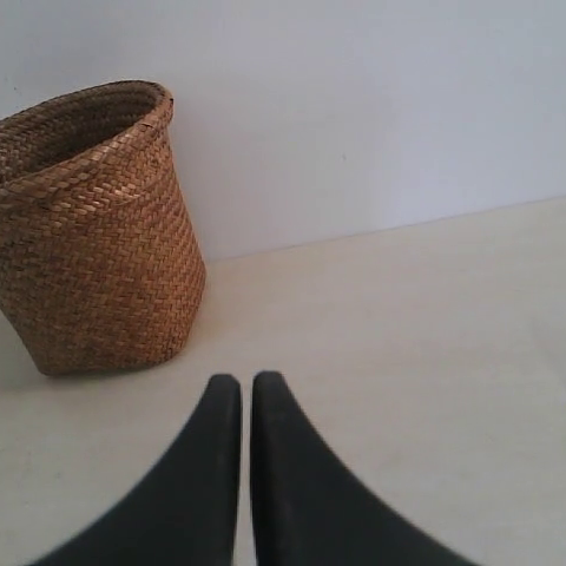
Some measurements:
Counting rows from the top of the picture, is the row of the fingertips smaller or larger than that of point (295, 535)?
smaller
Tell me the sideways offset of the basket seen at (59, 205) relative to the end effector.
14.9 cm left
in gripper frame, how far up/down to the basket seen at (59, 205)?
5.2 cm down
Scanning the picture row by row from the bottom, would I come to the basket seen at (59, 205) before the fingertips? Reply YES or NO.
NO
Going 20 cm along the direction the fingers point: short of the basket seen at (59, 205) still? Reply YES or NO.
YES
